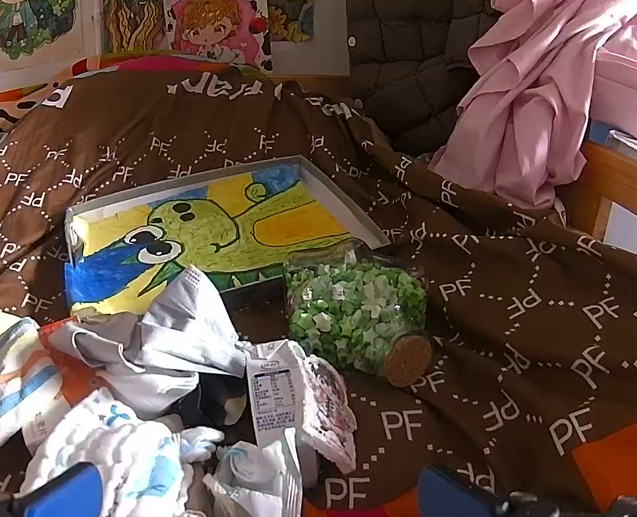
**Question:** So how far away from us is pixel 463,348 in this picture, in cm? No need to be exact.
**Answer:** Approximately 41 centimeters

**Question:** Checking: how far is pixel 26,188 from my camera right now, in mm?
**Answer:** Approximately 614 millimeters

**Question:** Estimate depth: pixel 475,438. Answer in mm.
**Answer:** Approximately 325 millimeters

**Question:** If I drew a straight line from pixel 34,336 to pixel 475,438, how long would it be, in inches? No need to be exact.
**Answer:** Approximately 14 inches

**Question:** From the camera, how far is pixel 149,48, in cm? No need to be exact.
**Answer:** Approximately 111 centimeters

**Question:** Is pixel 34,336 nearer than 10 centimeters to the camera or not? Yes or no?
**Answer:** No

